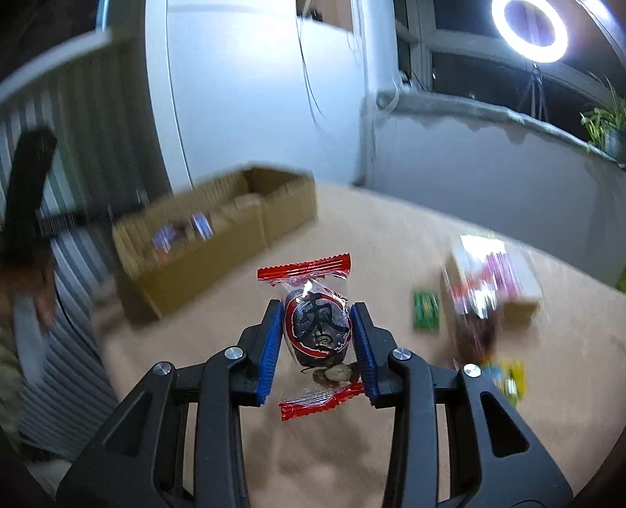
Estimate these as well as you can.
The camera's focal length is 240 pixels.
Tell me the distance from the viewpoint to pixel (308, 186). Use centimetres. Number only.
30.7
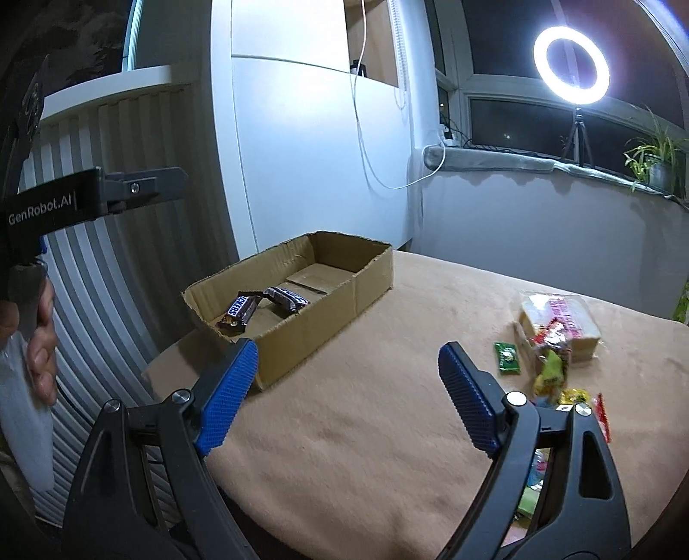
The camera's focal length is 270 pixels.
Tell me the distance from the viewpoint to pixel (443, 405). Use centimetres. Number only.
20.4
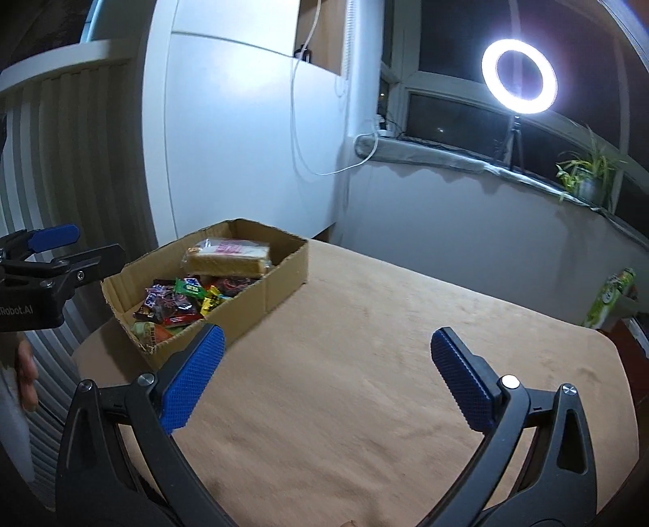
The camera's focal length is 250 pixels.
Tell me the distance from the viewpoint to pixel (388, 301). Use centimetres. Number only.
34.4
